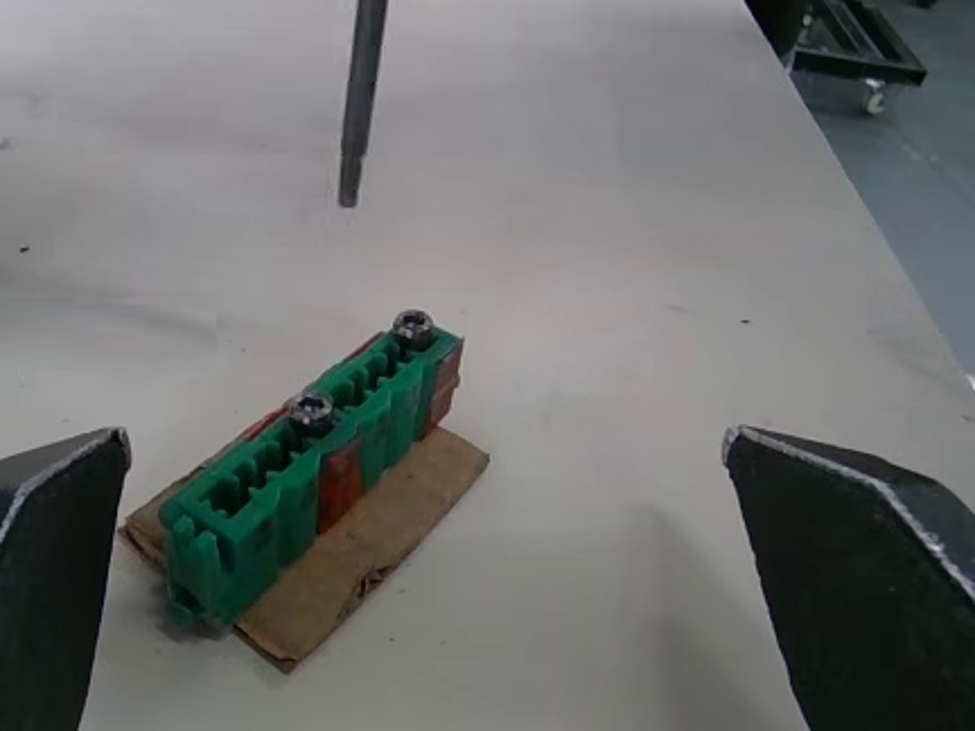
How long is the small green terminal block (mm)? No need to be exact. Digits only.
49
